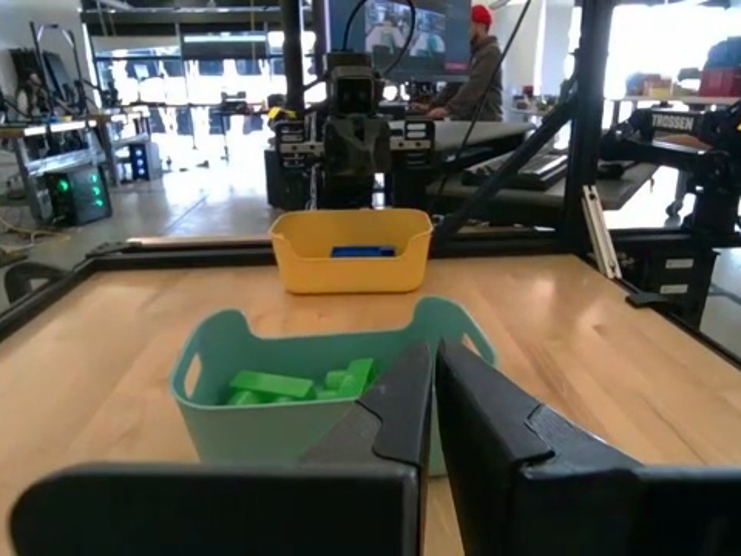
(1) wondering how long the yellow bin is
Solution: I'd guess 189 millimeters.
(2) Estimate the camera's range to the green block at pixel (269, 385).
Solution: I'd estimate 354 millimeters.
(3) Give the depth of the yellow bin relative to the camera.
Solution: Its depth is about 694 millimeters.
(4) Let me check the distance from the green block at pixel (269, 385) to the yellow bin at pixel (311, 232).
Solution: 369 millimeters
